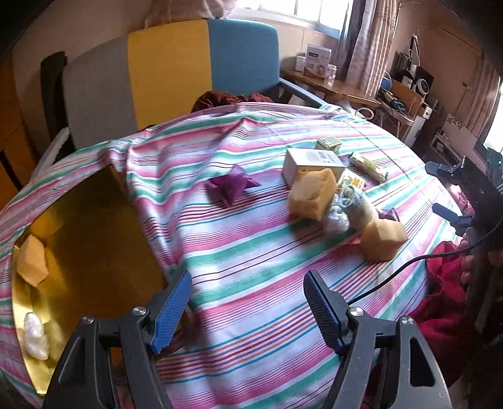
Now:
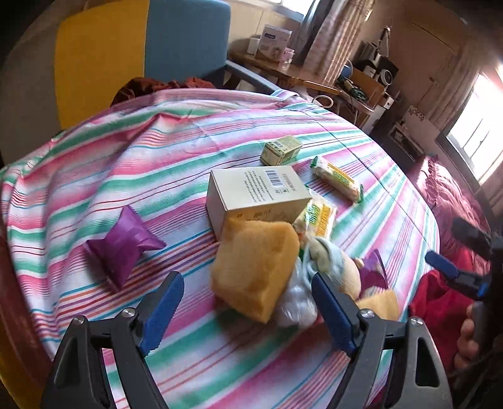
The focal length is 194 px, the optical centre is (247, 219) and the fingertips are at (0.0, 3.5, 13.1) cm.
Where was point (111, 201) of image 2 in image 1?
[221, 163]
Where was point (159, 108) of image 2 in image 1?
[243, 114]
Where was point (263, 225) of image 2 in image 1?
[316, 172]
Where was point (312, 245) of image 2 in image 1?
[345, 189]
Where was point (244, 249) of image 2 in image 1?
[307, 181]
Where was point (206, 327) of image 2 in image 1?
[282, 230]
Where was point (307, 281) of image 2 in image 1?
[342, 205]
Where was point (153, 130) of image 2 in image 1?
[241, 128]
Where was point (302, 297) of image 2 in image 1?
[339, 211]
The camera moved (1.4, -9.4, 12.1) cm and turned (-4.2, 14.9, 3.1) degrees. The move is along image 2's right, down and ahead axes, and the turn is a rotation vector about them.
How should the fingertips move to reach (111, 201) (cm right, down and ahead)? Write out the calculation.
In image 1: (221, 163)
Lens distortion: large, but it mostly cancels out here
Corrected for the turn = (221, 163) rotated by (4.2, -14.9, -3.1) degrees = (161, 145)
Shift in y = 145 - 201 = -56 px
Pixels from centre = 145 - 219 = -74 px
Depth = (focal length * move down - pixels from centre * move ahead) / shift = (194 * (-9.4) - (-74) * 12.1) / (-56) = (-1823.6 - (-895.4)) / (-56) = -928.2 / (-56) = 16.6 cm
Right of the camera ~ -14.2 cm
Down from the camera ~ -1.9 cm
From the fingertips = (right, down, depth) - fingertips = (-14.2, -1.9, 16.6) - (0.0, 3.5, 13.1) = (-14.2, -5.4, 3.5) cm
Would the fingertips close on that exact spot? no
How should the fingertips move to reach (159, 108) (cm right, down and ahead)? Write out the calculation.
In image 1: (243, 114)
Lens distortion: too large to triangulate
Depth by eye ~ 24.0 cm
Right of the camera ~ -13.5 cm
Down from the camera ~ -17.2 cm
From the fingertips = (right, down, depth) - fingertips = (-13.5, -17.2, 24.0) - (0.0, 3.5, 13.1) = (-13.5, -20.7, 10.9) cm
Would the fingertips close on that exact spot? no
